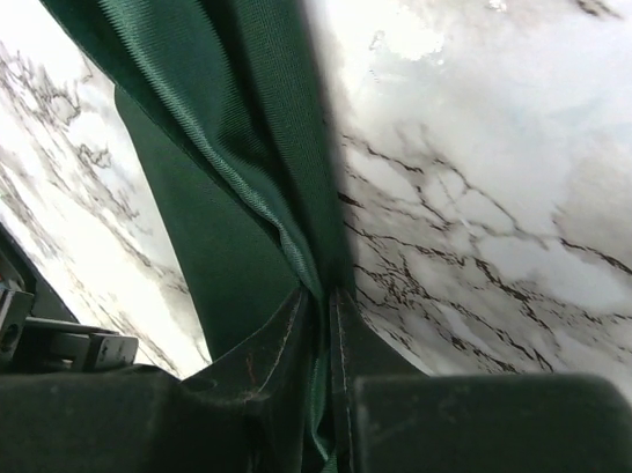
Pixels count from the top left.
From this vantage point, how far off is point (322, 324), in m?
0.147m
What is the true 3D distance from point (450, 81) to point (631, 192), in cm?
4.3cm
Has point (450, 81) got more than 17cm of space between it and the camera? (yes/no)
no
